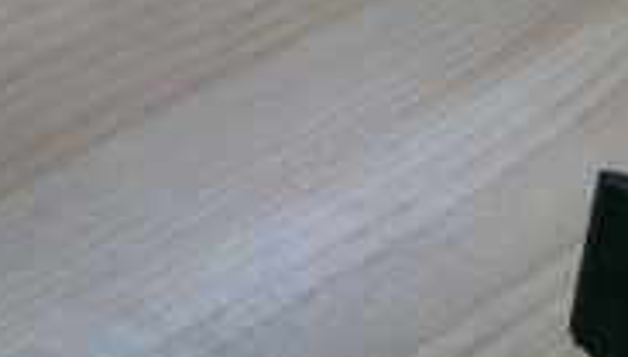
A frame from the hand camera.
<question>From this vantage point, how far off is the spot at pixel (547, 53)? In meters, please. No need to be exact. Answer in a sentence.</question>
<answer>It's about 0.20 metres away.</answer>
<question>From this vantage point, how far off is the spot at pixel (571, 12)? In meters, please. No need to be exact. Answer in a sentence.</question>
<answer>It's about 0.21 metres away.</answer>
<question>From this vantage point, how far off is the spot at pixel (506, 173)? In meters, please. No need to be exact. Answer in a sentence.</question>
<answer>It's about 0.18 metres away.</answer>
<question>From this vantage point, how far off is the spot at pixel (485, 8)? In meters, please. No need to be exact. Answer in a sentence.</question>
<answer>It's about 0.20 metres away.</answer>
